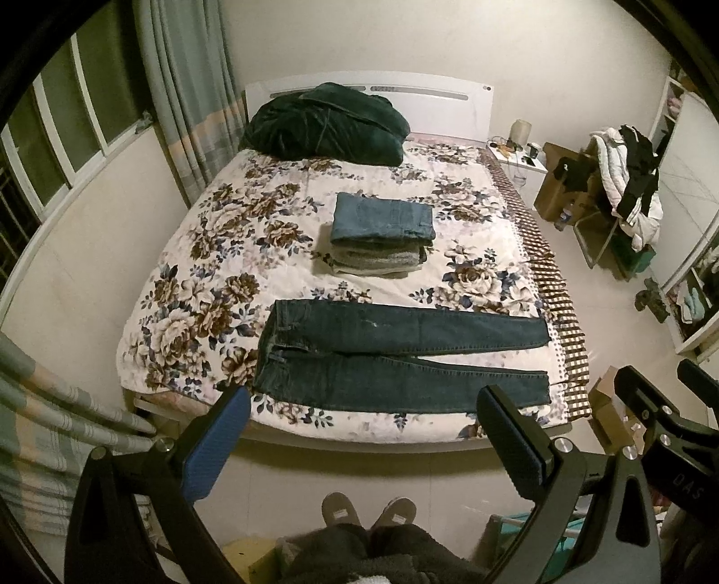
So how much further back is the spot at pixel [215, 212] than the spot at pixel [213, 320], then? Approximately 332 mm.
What's the distance between the floral bed at [188, 287] and the spot at pixel [416, 258]? 831 mm or so.
please estimate depth for the spot at pixel [416, 258] Maybe 848 mm.
Estimate the distance between the camera and the floral bed at [188, 287]. Its depth is about 904 mm.
what is distance between the spot at pixel [584, 249] and the spot at pixel [365, 382] About 2366 mm.
